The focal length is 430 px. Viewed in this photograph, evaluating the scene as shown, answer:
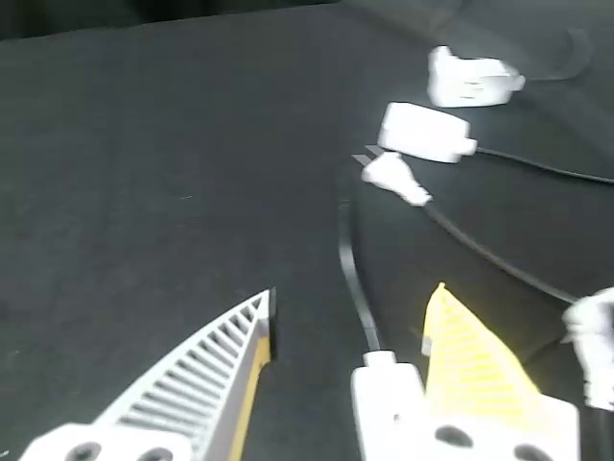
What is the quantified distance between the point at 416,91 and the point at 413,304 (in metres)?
0.191

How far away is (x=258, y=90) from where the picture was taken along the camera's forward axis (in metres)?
0.361

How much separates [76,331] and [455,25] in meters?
0.398

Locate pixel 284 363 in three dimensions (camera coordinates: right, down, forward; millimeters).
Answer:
(-11, 69, 224)

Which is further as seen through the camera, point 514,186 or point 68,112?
point 68,112

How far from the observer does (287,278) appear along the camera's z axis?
0.253 meters

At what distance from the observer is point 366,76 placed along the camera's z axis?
1.205ft

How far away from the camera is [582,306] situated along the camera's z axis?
0.230 metres

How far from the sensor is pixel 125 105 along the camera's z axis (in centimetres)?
35.4

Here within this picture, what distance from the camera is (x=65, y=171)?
31.1cm

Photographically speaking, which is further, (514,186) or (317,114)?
(317,114)

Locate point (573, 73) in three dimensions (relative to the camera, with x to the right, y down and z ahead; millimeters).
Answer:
(222, -129, 360)

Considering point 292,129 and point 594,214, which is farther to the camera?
point 292,129

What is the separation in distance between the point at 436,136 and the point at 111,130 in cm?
24.4

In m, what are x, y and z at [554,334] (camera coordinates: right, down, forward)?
(0.132, 0.056, 0.232)

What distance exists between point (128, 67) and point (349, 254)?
271 millimetres

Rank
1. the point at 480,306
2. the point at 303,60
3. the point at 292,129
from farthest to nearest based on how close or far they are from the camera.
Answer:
the point at 303,60 → the point at 292,129 → the point at 480,306

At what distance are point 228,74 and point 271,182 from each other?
13.3cm

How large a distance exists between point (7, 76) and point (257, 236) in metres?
0.295

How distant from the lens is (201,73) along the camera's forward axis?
376 mm

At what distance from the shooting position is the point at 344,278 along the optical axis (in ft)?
0.837

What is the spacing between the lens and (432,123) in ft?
1.000

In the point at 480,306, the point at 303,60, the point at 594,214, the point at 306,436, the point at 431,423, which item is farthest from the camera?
the point at 303,60
